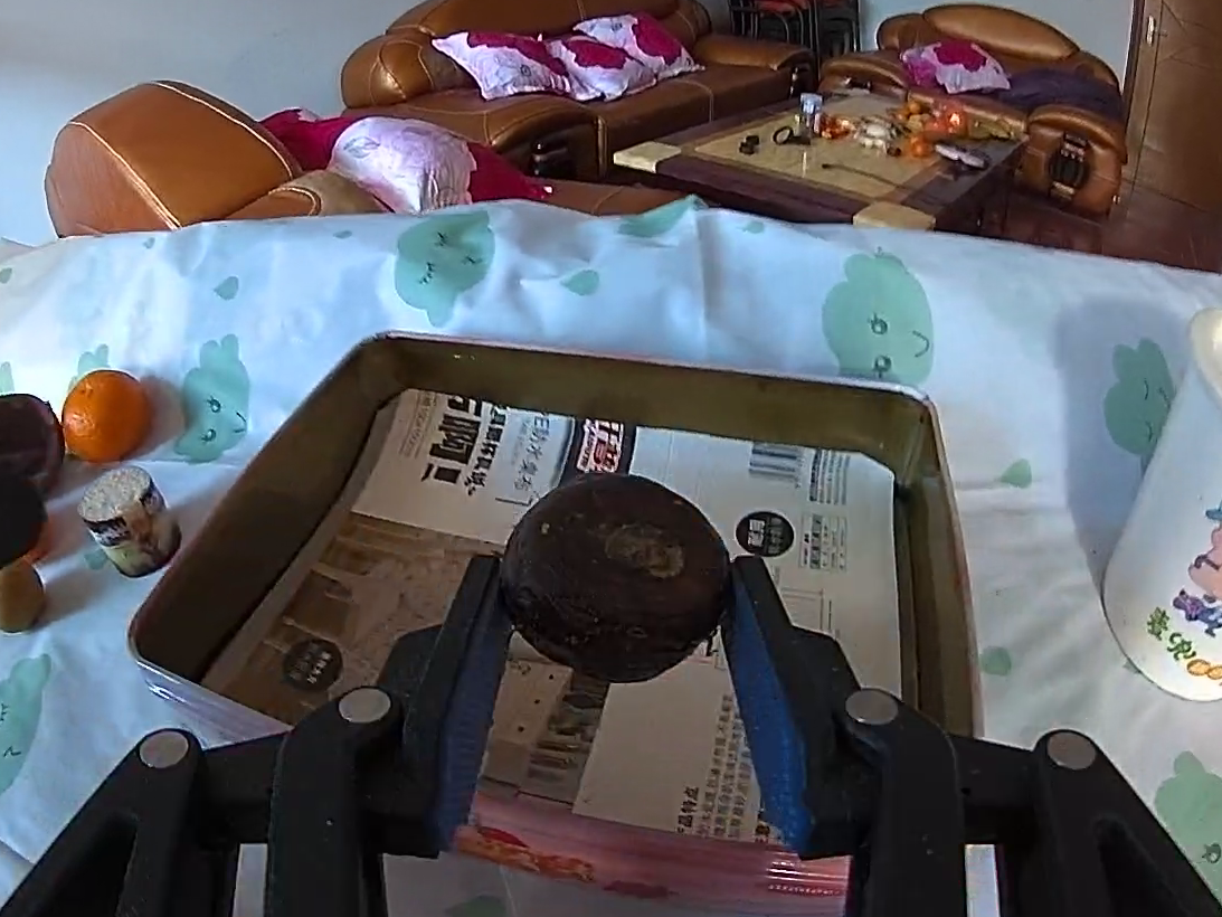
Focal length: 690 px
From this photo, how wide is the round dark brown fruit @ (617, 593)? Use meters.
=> 0.038 m
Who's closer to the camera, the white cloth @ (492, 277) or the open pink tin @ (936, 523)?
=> The open pink tin
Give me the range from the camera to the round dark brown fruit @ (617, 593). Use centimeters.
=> 10.5 cm
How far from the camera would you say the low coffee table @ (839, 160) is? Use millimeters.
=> 1581 mm
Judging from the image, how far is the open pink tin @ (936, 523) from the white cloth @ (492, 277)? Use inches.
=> 7.4 in
